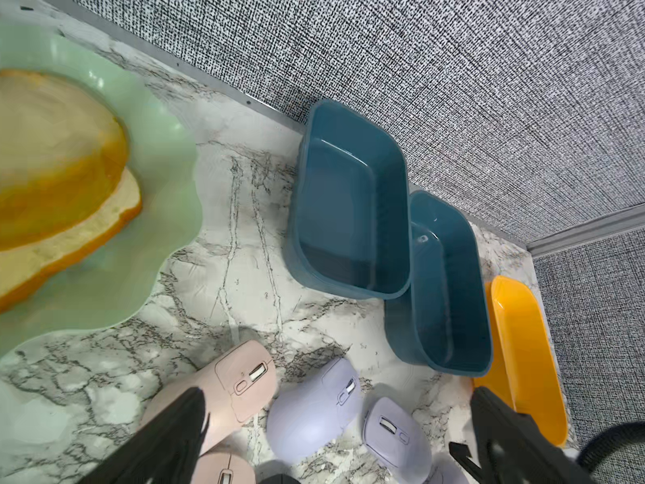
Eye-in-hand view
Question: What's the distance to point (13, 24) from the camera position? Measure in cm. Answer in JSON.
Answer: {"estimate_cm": 20.4}

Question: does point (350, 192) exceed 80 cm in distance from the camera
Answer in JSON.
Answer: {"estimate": false}

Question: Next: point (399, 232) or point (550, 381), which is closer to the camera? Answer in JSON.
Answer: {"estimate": "point (399, 232)"}

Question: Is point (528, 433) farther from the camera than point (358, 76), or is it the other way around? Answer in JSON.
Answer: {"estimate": "point (358, 76)"}

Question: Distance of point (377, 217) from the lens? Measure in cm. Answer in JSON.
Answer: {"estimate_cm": 40.7}

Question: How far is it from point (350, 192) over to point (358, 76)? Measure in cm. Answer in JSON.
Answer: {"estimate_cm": 14.9}

